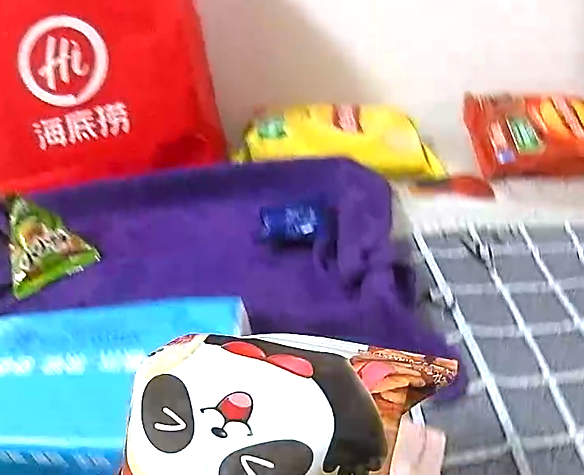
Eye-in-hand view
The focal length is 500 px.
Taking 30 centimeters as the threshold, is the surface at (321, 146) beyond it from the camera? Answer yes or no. yes
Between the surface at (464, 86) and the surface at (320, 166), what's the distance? Somewhere around 25.1 centimeters.
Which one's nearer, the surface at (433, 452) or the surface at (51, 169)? The surface at (433, 452) is closest.
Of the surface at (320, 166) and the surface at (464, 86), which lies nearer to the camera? The surface at (320, 166), I think.
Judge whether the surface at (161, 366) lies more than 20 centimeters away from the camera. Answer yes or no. no
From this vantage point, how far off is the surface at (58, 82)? Close to 39.3 centimeters.
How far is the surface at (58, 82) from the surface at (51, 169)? approx 8.9 centimeters
